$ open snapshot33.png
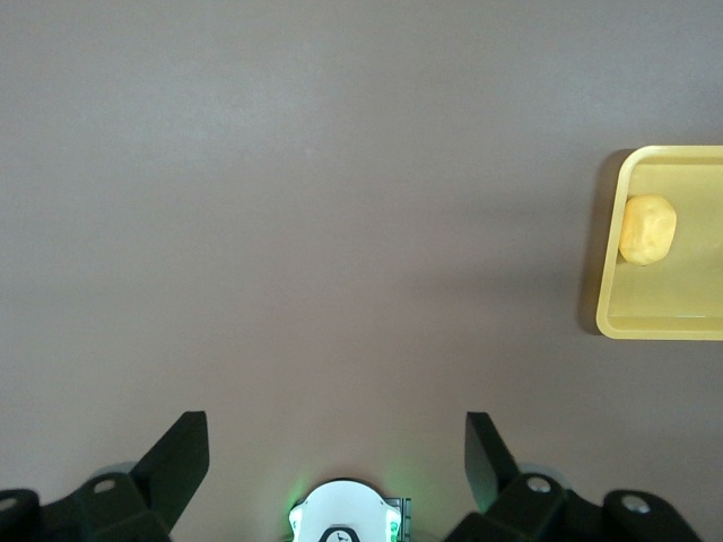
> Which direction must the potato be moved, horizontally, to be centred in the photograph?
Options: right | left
left
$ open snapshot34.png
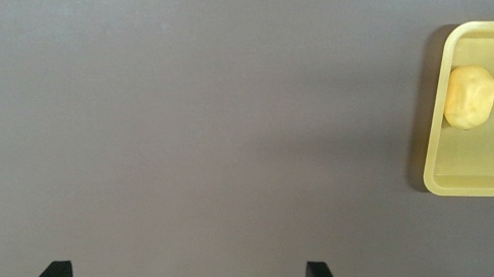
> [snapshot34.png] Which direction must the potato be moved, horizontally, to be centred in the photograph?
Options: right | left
left
